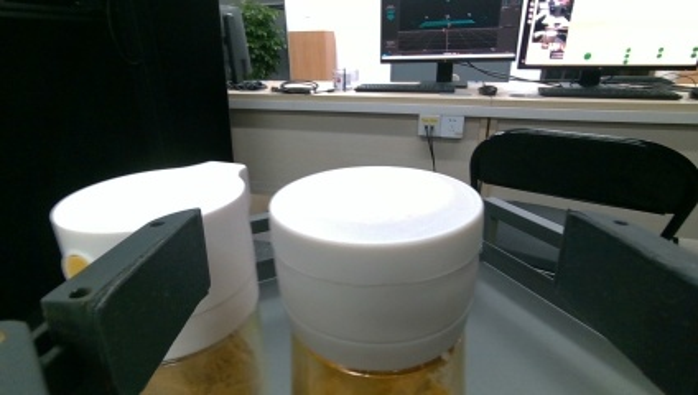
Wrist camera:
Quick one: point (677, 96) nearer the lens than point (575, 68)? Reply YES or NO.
YES
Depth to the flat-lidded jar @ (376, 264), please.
9.1 cm
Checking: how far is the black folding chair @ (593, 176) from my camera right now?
81.1 cm
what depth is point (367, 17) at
332.6 cm
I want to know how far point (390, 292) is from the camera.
9.3 cm
